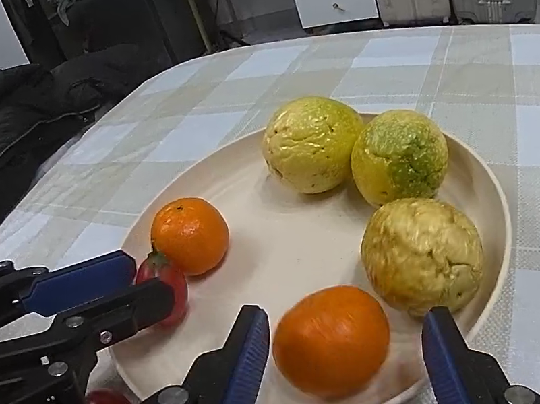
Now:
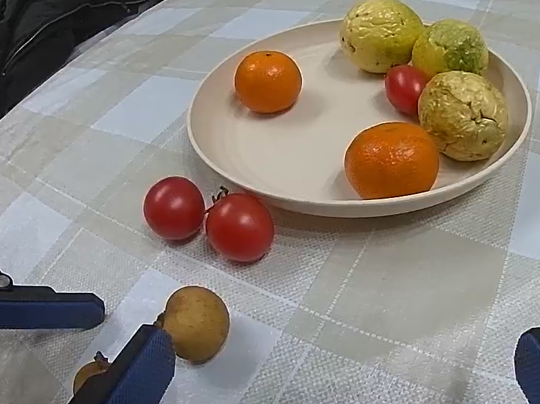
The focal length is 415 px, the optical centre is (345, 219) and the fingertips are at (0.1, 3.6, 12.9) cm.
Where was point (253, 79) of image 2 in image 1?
[166, 243]
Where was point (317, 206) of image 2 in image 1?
out of view
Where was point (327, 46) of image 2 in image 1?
[258, 165]
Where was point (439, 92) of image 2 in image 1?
[385, 243]
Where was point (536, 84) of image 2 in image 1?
[515, 157]
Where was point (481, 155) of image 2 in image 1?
[458, 307]
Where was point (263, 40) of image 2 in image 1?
[190, 171]
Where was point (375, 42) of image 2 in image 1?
[302, 163]
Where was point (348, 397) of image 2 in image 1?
out of view
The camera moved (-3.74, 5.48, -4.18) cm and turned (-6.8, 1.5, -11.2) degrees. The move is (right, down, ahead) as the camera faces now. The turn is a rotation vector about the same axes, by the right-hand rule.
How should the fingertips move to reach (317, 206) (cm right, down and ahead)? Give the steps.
In image 1: out of view, so can't triangulate
Estimated depth ~ 16.6 cm
Right of the camera = (x - centre x) * depth / focal length = (317 - 345) * 16.6 / 415 = -1.1 cm
Down from the camera = (y - centre y) * depth / focal length = (206 - 219) * 16.6 / 415 = -0.5 cm
From the fingertips = (right, down, depth) - fingertips = (-1.1, -0.5, 16.6) - (0.1, 3.6, 12.9) = (-1.2, -4.1, 3.7) cm
Between the fingers? no
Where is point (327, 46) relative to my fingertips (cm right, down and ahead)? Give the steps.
In image 1: (258, 165)
Lens distortion: large, but it has little effect on this depth
With the camera's turn undone = (258, 165) rotated by (6.8, -1.5, 11.2) degrees = (262, 96)
Shift in x = 262 - 327 = -65 px
Pixels from centre = 262 - 345 = -83 px
Depth = (focal length * move right - pixels from centre * move ahead) / shift = (415 * (-3.74) - (-83) * (-4.18)) / (-65) = (-1552.1 - 346.94) / (-65) = -1899.04 / (-65) = 29.2 cm
Right of the camera ~ -1.3 cm
Down from the camera ~ -13.0 cm
From the fingertips = (right, down, depth) - fingertips = (-1.3, -13.0, 29.2) - (0.1, 3.6, 12.9) = (-1.4, -16.6, 16.3) cm
Between the fingers? no
